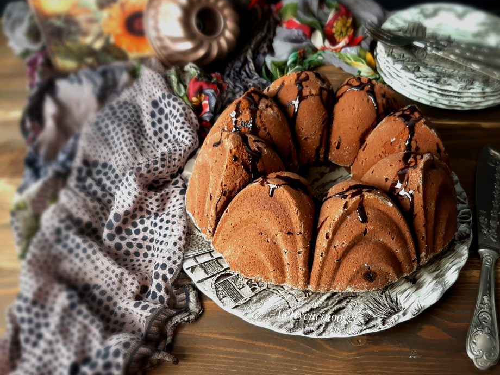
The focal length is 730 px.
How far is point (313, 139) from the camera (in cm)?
75.5
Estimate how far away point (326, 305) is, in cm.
67.5
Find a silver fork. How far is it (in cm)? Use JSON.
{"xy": [455, 51], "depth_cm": 87.2}
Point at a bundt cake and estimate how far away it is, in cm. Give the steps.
Position in the image: (348, 212)
Edge pixels: (193, 174), (454, 198)
Span in pixels = √((454 - 193)² + (198 - 174)²) = 262 px
Physical span ≈ 24.1 cm
Distance = focal length · physical span / span in pixels = 730 · 24.1 / 262 = 67.1 cm
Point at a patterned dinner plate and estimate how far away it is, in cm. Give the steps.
Position in the image: (329, 304)
Edge pixels: (199, 290), (457, 276)
Span in pixels = √((457 - 199)² + (290 - 276)²) = 258 px
Physical span ≈ 23.9 cm
Distance = focal length · physical span / span in pixels = 730 · 23.9 / 258 = 67.6 cm
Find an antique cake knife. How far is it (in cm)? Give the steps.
Position in the image: (489, 254)
Edge pixels: (482, 369), (493, 149)
Span in pixels = √((493 - 482)² + (369 - 149)²) = 220 px
Physical span ≈ 21.8 cm
Distance = focal length · physical span / span in pixels = 730 · 21.8 / 220 = 72.3 cm
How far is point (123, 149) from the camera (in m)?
0.776
